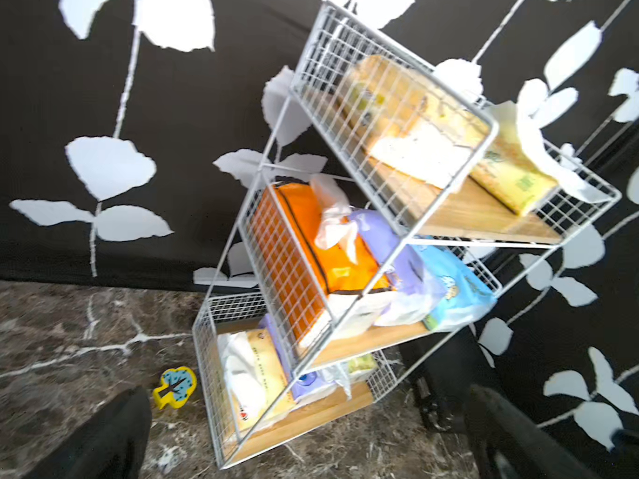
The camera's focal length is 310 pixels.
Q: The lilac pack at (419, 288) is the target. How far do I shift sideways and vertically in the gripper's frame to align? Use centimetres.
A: 11.8 cm to the right, then 12.6 cm down
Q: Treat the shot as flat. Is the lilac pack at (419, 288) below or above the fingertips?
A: Above
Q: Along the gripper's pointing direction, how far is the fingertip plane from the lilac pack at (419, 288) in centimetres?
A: Around 21.9 cm
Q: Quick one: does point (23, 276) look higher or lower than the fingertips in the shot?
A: Higher
